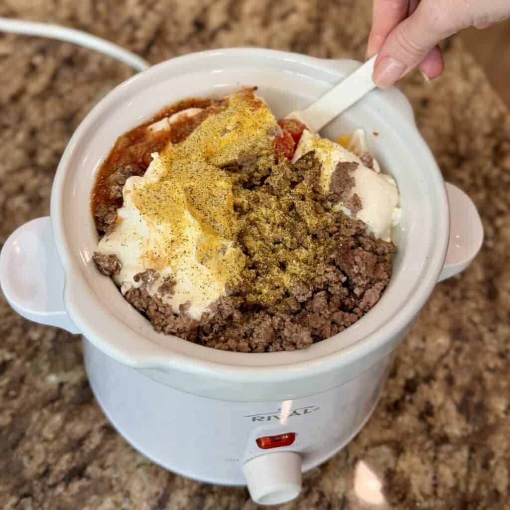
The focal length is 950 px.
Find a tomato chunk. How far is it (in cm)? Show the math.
Location: (284, 146)
Endpoints: (280, 161), (287, 131)
Span in pixels = √((287 - 280)² + (161 - 131)²) = 31 px
Real span ≈ 1.6 cm
Depth = focal length × real span / span in pixels = 950 × 1.6 / 31 = 49.0 cm
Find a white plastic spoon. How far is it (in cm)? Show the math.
Location: (338, 98)
Endpoints: (303, 123), (376, 58)
Span in pixels = √((376 - 303)² + (123 - 58)²) = 98 px
Real span ≈ 5.2 cm
Depth = focal length × real span / span in pixels = 950 × 5.2 / 98 = 50.4 cm
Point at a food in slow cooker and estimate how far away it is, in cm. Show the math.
Location: (245, 226)
Endpoints: (94, 192), (395, 251)
Span in pixels = √((395 - 94)² + (251 - 192)²) = 307 px
Real span ≈ 14.9 cm
Depth = focal length × real span / span in pixels = 950 × 14.9 / 307 = 46.1 cm
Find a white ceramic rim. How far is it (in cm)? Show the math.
Location: (200, 354)
Endpoints: (60, 259), (437, 280)
Span in pixels = √((437 - 60)² + (280 - 259)²) = 378 px
Real span ≈ 16.5 cm
Depth = focal length × real span / span in pixels = 950 × 16.5 / 378 = 41.5 cm
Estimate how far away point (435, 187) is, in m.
0.469
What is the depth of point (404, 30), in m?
0.467
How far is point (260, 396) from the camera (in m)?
0.416
